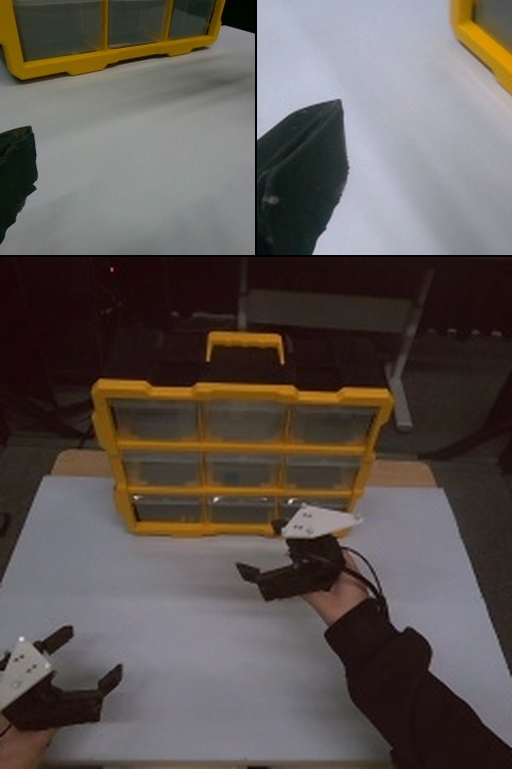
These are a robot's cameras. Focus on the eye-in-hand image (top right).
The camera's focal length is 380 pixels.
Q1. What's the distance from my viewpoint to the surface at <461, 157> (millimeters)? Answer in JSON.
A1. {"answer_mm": 276}

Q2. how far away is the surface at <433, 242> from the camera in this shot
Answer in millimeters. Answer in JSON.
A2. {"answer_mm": 238}

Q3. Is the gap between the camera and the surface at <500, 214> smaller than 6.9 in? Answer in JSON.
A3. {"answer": false}

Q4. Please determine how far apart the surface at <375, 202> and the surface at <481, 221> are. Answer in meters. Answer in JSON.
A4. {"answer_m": 0.071}

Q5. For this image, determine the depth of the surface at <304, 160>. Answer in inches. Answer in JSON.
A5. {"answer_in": 3.1}

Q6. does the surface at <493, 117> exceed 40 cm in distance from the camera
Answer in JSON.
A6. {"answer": false}

